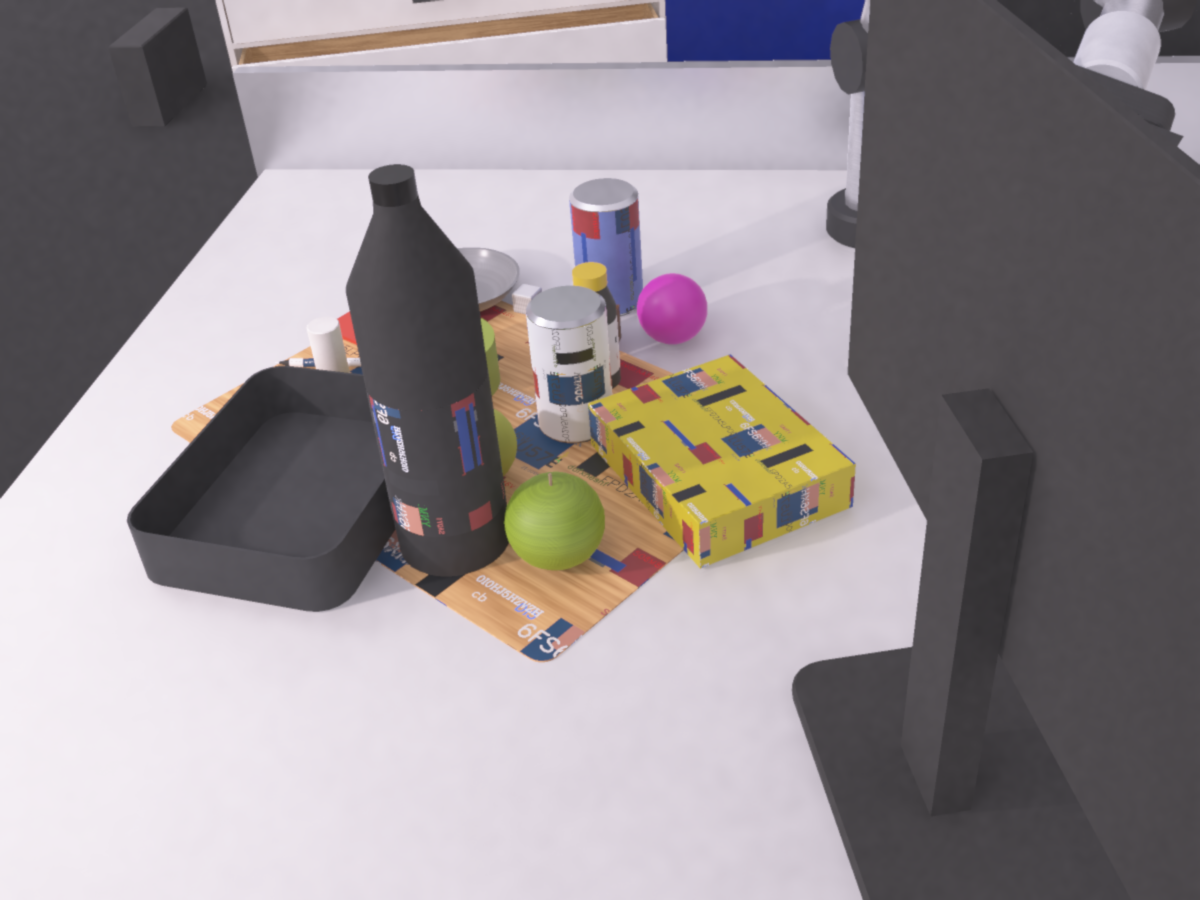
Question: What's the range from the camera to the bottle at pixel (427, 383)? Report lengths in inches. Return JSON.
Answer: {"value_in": 34.4}

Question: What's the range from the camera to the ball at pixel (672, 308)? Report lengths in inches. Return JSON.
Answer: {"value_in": 46.3}

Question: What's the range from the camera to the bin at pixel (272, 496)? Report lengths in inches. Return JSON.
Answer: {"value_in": 42.0}

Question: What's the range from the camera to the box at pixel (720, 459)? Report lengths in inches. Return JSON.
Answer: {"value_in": 39.4}

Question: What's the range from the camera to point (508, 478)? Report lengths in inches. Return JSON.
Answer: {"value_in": 42.2}

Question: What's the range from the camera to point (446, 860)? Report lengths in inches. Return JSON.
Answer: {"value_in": 30.6}

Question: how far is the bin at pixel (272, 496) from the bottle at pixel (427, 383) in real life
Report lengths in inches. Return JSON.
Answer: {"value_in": 10.3}

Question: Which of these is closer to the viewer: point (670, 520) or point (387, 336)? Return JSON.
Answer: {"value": "point (387, 336)"}

